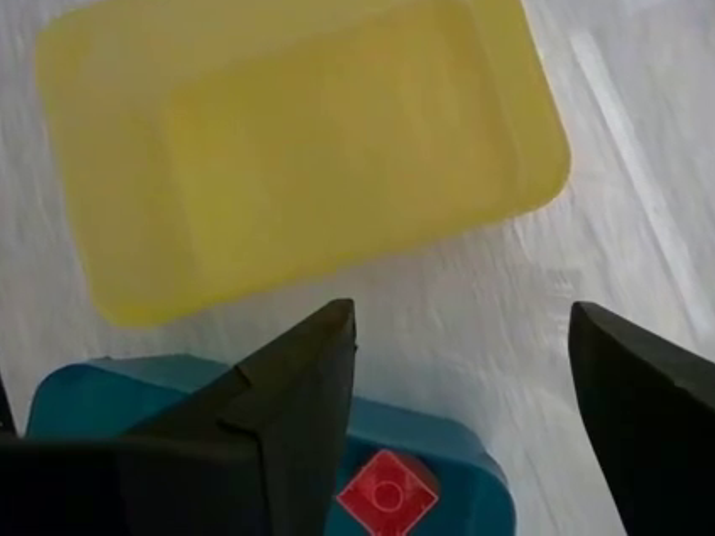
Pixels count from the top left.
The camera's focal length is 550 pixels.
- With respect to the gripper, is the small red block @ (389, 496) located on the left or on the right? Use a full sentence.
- To center on the small red block @ (389, 496), the arm must translate left.
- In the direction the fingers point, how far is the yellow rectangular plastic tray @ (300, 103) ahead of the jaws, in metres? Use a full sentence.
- For the fingertips to be even with the yellow rectangular plastic tray @ (300, 103), the arm must advance 0.182 metres.
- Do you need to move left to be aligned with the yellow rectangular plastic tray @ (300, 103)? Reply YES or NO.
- YES
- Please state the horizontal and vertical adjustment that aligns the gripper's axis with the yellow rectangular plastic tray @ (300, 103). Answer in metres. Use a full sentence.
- The alignment correction needed for the yellow rectangular plastic tray @ (300, 103) in the gripper frame is 0.069 metres left and 0.020 metres up.
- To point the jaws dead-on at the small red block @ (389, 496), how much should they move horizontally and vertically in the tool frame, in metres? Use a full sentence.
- The in-plane displacement from the gripper axis to the small red block @ (389, 496) amounts to 0.022 metres left and 0.126 metres down.
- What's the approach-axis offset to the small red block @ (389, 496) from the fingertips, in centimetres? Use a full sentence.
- In the pointing direction, the distance still to close between the jaws and the small red block @ (389, 496) is 7.9 centimetres.
